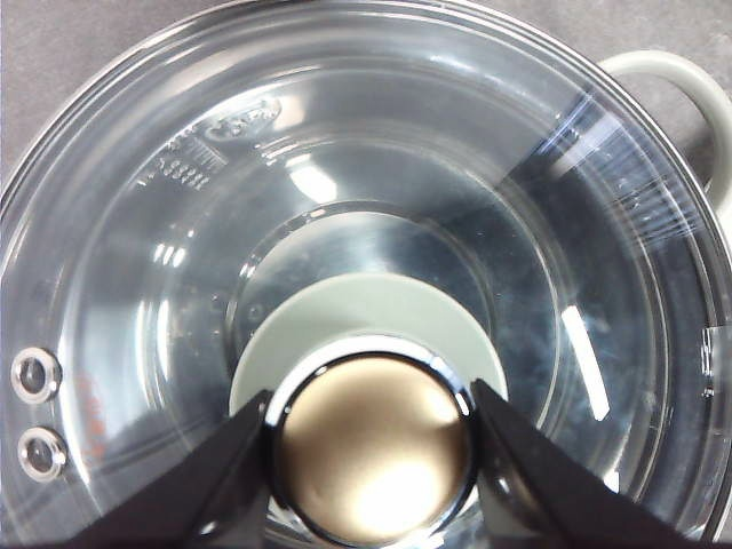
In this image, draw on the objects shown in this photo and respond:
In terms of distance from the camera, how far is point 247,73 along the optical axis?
0.170 m

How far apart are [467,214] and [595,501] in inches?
7.69

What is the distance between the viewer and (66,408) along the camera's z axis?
0.178 m

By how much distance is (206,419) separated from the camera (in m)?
0.248

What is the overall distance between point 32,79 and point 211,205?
0.167 m

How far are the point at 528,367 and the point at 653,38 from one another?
0.207 meters

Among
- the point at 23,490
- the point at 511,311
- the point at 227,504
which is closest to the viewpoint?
the point at 227,504

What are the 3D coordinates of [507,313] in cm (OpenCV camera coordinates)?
(6.5, 2.1, 26.7)

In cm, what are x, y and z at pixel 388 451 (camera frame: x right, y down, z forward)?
(0.2, 3.6, 10.4)

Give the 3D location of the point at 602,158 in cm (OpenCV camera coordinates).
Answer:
(7.4, -3.9, 17.5)

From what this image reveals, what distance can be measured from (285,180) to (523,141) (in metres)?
0.109

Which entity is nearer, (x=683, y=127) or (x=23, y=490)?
(x=23, y=490)

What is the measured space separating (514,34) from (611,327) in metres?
0.122

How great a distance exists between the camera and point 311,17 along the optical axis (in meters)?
0.159

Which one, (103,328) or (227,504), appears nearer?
(227,504)

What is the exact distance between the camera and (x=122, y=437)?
203 mm

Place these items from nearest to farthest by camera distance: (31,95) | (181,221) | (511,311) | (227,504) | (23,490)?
(227,504) < (23,490) < (181,221) < (511,311) < (31,95)

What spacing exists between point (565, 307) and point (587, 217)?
0.063 m

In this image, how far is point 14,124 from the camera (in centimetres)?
29.8

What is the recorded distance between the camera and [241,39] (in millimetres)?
160

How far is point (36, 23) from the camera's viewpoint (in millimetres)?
296

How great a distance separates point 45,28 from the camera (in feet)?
0.972

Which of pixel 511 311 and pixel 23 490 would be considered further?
pixel 511 311
